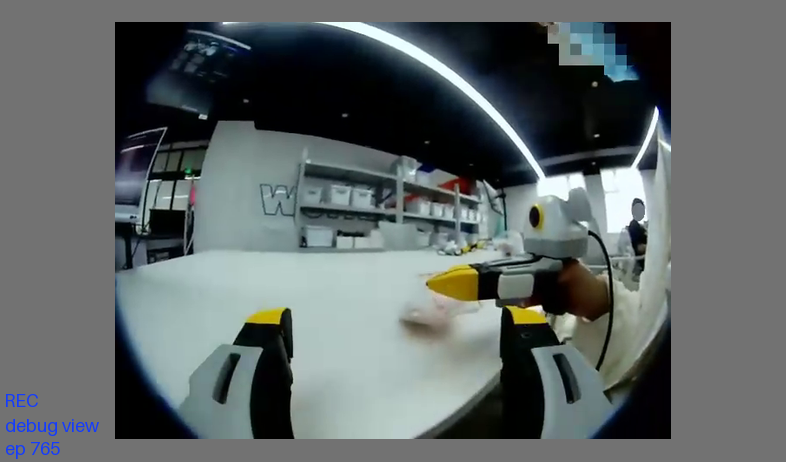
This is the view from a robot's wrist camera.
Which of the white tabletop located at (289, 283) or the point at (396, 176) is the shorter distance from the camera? white tabletop located at (289, 283)
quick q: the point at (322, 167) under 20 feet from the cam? Yes.
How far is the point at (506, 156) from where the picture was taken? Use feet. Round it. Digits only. 12
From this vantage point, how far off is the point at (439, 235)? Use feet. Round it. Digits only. 11
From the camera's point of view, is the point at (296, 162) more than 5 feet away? Yes.
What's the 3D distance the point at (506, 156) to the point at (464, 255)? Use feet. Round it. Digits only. 12
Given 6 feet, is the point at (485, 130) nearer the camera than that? No.
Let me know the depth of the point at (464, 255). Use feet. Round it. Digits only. 4
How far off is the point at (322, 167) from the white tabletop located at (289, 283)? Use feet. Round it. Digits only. 7
